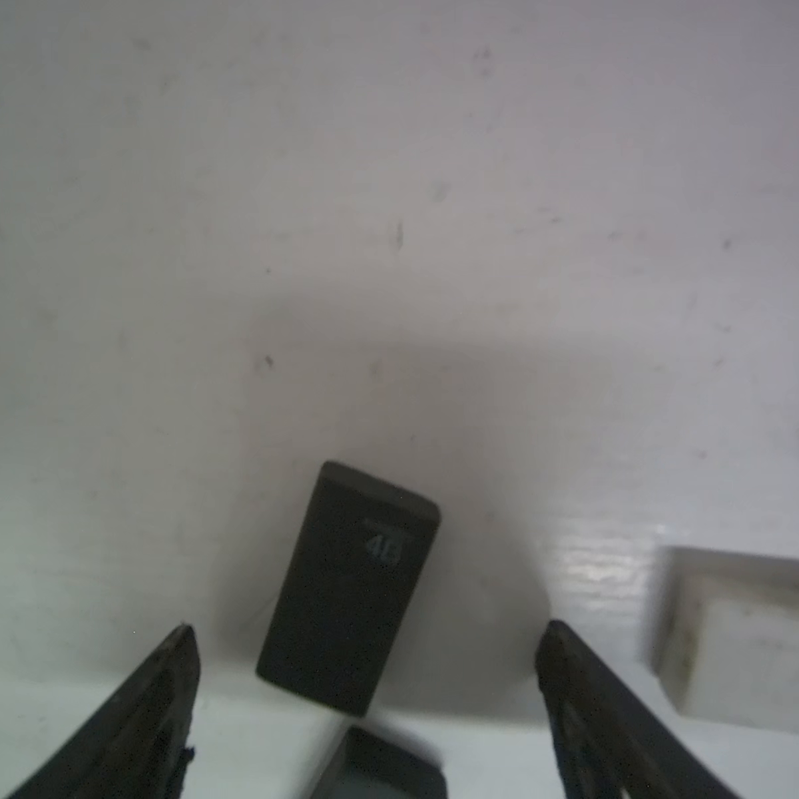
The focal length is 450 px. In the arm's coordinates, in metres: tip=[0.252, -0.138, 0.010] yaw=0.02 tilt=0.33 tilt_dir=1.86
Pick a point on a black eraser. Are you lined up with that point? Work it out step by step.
Black eraser: at (371, 770)
Where the gripper would land: (370, 648)
Gap right in the picture ≈ 0.000 m
Gap up in the picture ≈ -0.023 m
Picture right, in the arm's axes = (cos(yaw), sin(yaw)) = (cos(0.02), sin(0.02)) = (1.000, 0.020)
Picture up, in the arm's axes = (-sin(yaw), cos(yaw)) = (-0.020, 1.000)
Move = gap right · picture right + gap up · picture up = 0.000 · (1.000, 0.020) + (-0.023) · (-0.020, 1.000) = (0.000, -0.023) m
Target = tip + move = (0.252, -0.138) + (0.000, -0.023) = (0.252, -0.161) m
Length of the move = √(0.000² + (-0.023)²) = 0.023 m
Lined up (within 0.02 m)? 0.023 ≥ 0.02, so no
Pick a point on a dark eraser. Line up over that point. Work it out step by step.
Dark eraser: at (366, 536)
Where the gripper would land: (370, 648)
Gap right in the picture ≈ 0.000 m
Gap up in the picture ≈ 0.027 m
Picture right, in the arm's axes = (cos(yaw), sin(yaw)) = (cos(0.02), sin(0.02)) = (1.000, 0.020)
Picture up, in the arm's axes = (-sin(yaw), cos(yaw)) = (-0.020, 1.000)
Move = gap right · picture right + gap up · picture up = 0.000 · (1.000, 0.020) + 0.027 · (-0.020, 1.000) = (-0.001, 0.027) m
Target = tip + move = (0.252, -0.138) + (-0.001, 0.027) = (0.251, -0.111) m
Length of the move = √((-0.001)² + 0.027²) = 0.027 m
Lined up before moving (within 0.02 m)? 0.027 ≥ 0.02, so no
